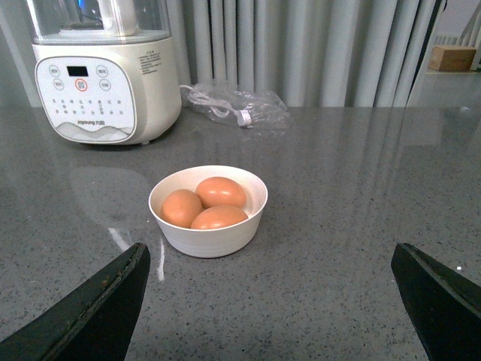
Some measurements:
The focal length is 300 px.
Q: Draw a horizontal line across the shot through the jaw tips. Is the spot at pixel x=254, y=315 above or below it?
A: below
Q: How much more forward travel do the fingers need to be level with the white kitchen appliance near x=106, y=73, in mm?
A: approximately 365 millimetres
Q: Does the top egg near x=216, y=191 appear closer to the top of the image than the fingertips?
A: yes
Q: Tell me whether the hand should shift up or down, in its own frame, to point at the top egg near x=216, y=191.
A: down
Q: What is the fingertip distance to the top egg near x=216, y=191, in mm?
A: approximately 218 millimetres
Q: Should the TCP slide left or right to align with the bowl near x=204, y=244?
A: left
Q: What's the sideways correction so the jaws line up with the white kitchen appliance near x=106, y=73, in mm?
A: 200 millimetres left
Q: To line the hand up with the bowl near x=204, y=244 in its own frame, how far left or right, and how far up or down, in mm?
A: 40 millimetres left, then 106 millimetres down
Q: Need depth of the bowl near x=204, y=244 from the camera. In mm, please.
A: approximately 261 millimetres
